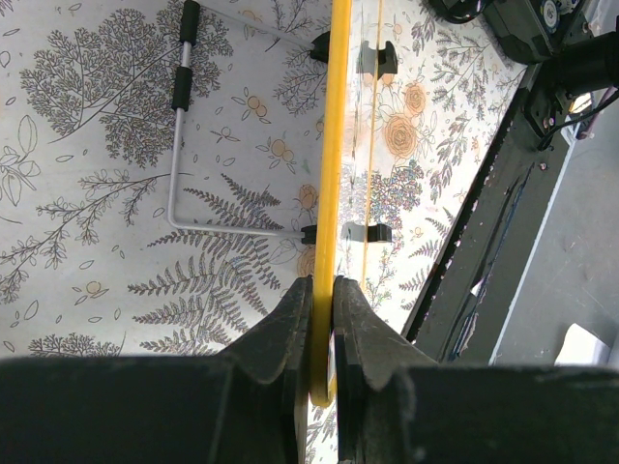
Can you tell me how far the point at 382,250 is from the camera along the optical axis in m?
0.373

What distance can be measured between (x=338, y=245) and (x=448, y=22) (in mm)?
378

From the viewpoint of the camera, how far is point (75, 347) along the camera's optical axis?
0.250 metres

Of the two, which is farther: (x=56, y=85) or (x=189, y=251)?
(x=189, y=251)

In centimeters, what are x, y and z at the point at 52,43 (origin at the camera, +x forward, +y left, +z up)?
(24.3, 14.5, 10.6)

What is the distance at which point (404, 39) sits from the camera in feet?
1.263

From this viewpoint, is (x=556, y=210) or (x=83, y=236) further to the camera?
(x=556, y=210)

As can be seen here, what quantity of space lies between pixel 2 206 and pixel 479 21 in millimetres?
461

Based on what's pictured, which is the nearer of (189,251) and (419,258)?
(189,251)

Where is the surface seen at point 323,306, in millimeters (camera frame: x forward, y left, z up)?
(120, -4, -22)

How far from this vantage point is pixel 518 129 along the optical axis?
48.0cm

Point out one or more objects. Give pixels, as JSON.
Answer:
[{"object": "thin wire stand", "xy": [178, 116]}]

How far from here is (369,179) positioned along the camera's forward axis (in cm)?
36.0

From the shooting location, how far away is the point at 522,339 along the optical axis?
492 millimetres

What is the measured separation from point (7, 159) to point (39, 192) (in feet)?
0.073

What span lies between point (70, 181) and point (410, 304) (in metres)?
0.294

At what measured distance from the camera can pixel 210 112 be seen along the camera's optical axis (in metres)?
0.290

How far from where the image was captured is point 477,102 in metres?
0.443
